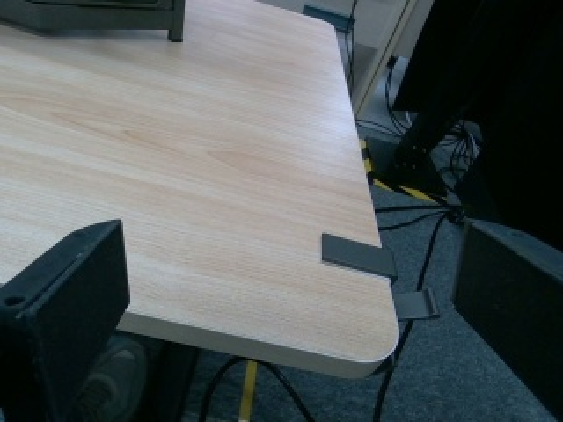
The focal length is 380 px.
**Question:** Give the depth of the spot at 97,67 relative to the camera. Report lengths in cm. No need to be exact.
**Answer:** Its depth is about 39cm.

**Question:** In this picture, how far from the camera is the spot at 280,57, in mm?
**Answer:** 567mm from the camera.

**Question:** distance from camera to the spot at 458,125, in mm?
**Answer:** It's about 1824mm away.

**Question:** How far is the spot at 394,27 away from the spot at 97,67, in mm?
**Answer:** They're about 1641mm apart.

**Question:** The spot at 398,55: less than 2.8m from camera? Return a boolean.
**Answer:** true

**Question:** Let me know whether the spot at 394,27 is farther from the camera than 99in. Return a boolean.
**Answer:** false

